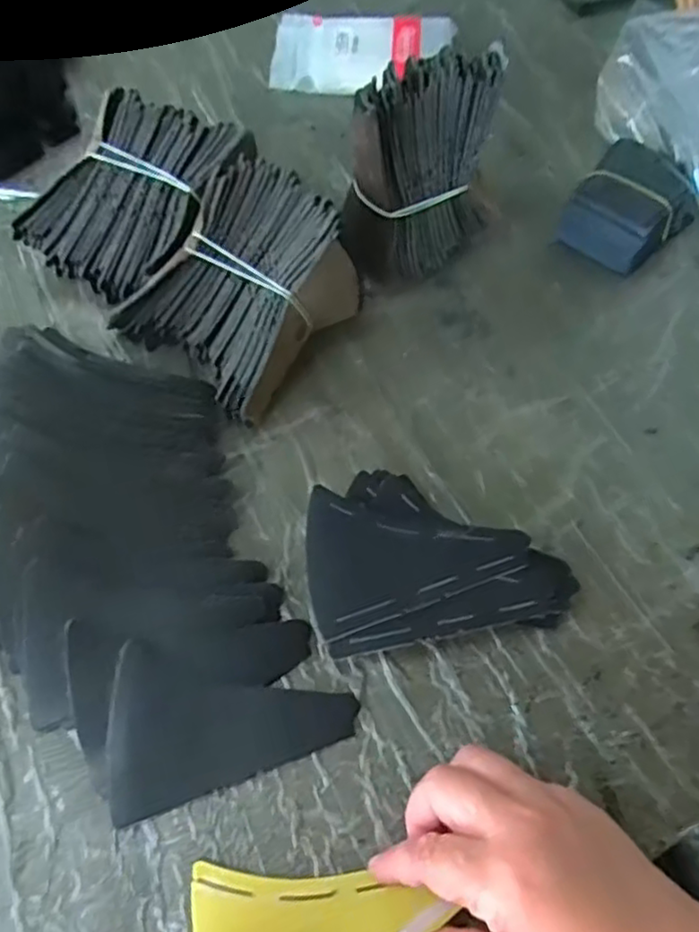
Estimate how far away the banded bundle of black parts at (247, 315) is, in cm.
46.4
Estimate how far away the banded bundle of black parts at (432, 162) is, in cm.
48.4
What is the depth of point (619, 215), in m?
0.52
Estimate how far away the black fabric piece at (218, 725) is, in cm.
34.2
